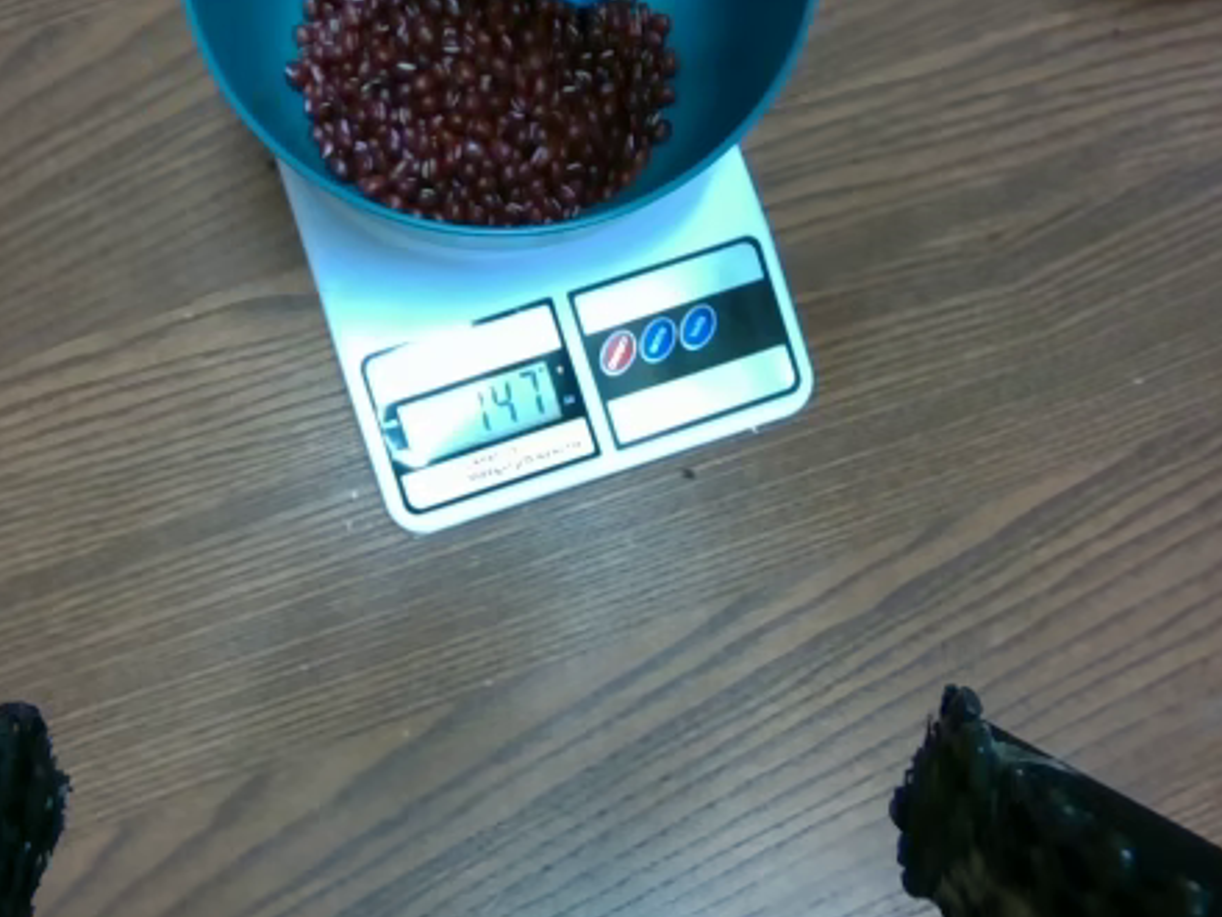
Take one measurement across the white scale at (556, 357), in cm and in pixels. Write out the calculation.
True span: about 15.1 cm
Edge pixels: (340, 355), (764, 223)
Span in the image = sqrt((764 - 340)^2 + (355 - 223)^2) = 444 px
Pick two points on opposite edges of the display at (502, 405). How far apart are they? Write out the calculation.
True span: about 5.2 cm
Edge pixels: (407, 436), (555, 389)
Span in the image = sqrt((555 - 407)^2 + (436 - 389)^2) = 155 px
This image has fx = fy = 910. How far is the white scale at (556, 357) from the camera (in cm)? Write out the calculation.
Distance from the camera = focal length * true span / span in the image = 910 * 15.1 / 444 = 30.9 cm
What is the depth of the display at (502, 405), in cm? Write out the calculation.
Distance from the camera = focal length * true span / span in the image = 910 * 5.2 / 155 = 30.5 cm
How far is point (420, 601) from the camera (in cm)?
31.4
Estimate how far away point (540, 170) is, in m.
0.269
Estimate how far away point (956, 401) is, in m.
0.324
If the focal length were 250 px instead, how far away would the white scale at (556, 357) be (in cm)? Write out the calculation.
Distance from the camera = focal length * true span / span in the image = 250 * 15.1 / 444 = 8.5 cm
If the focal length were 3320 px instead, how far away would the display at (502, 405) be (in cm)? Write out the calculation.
Distance from the camera = focal length * true span / span in the image = 3320 * 5.2 / 155 = 111.4 cm
